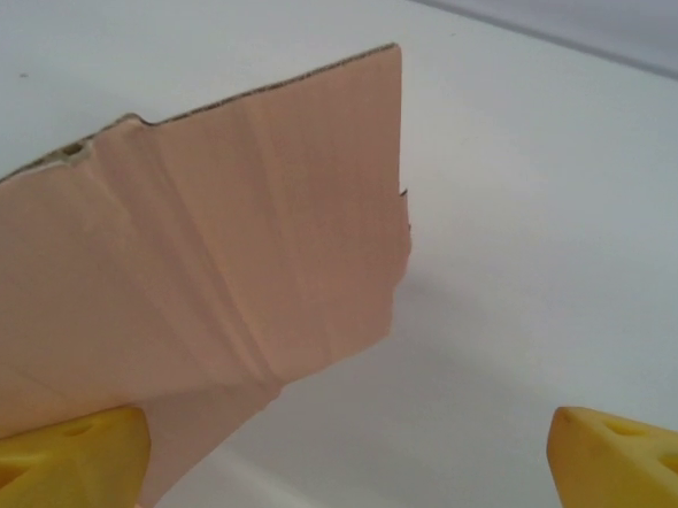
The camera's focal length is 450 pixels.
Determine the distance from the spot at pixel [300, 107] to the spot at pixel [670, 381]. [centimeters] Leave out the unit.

26.5

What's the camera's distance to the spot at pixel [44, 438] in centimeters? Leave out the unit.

7.5

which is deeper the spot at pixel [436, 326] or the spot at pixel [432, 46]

spot at pixel [432, 46]

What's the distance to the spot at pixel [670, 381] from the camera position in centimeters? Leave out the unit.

23.8

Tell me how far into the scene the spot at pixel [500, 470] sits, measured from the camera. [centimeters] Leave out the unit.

21.7

